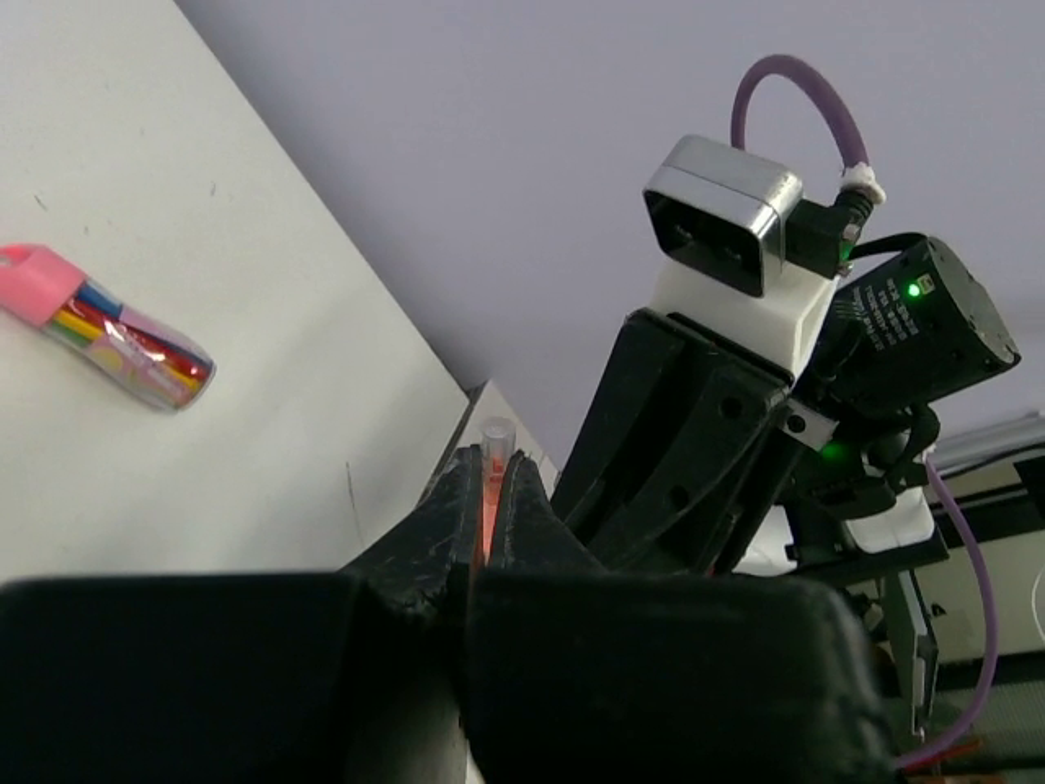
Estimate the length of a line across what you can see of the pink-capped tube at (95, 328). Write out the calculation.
True span ≈ 4.0 cm
Edge pixels: (80, 353), (115, 299)
Apparent span = sqrt((115 - 80)^2 + (353 - 299)^2) = 64 px
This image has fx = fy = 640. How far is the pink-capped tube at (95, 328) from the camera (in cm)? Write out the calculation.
Depth = focal length * true span / apparent span = 640 * 4.0 / 64 = 40.0 cm
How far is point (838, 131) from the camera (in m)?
0.203
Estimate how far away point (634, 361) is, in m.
0.215
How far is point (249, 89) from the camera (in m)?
0.663
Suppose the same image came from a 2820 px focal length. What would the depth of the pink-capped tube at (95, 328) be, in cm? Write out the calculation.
Depth = focal length * true span / apparent span = 2820 * 4.0 / 64 = 176.2 cm
